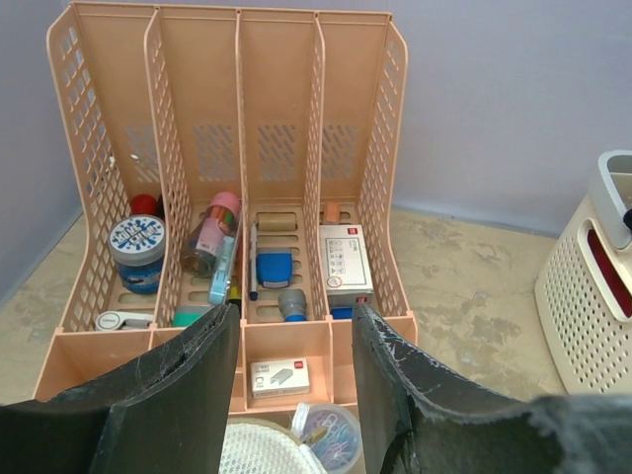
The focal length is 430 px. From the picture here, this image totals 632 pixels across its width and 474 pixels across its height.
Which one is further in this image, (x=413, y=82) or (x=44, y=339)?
(x=413, y=82)

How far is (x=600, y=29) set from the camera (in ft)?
1.535

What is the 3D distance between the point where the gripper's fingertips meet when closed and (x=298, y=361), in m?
0.282

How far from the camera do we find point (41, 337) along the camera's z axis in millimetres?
456

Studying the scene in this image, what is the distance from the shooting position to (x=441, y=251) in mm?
601

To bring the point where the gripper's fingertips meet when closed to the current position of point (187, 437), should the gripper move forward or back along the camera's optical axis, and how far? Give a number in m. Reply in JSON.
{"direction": "back", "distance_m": 0.062}

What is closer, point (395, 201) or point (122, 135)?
point (122, 135)

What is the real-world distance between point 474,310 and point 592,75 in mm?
313

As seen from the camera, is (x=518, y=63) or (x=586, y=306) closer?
(x=586, y=306)

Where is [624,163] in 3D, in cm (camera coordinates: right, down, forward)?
(33.4, -8.0, 45.5)

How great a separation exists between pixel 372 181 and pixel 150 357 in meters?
0.459

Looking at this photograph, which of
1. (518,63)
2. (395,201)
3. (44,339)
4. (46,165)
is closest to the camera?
(44,339)

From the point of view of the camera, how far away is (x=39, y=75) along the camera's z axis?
0.529 meters

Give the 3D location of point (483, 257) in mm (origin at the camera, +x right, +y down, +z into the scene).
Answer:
(236, 29, 598)

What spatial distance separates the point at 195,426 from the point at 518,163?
60.9cm

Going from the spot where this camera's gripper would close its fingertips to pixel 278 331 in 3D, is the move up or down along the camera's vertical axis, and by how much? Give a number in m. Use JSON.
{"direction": "down", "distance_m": 0.062}

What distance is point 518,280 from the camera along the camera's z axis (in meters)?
0.573

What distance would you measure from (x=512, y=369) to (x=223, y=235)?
369mm

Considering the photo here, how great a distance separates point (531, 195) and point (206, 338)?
2.071 ft

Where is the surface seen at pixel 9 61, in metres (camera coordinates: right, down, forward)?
(-0.350, -0.200, 0.482)

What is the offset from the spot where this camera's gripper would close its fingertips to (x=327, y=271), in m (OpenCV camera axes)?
(0.020, 0.013, 0.331)

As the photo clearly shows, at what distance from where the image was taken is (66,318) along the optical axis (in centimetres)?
38.1

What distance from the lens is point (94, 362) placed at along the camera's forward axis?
1.268 feet

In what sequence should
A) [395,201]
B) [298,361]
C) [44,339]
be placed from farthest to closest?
[395,201], [44,339], [298,361]

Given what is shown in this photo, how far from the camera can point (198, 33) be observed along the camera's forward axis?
1.448 ft

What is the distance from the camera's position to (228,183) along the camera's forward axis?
0.582m

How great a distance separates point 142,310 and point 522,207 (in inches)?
21.68
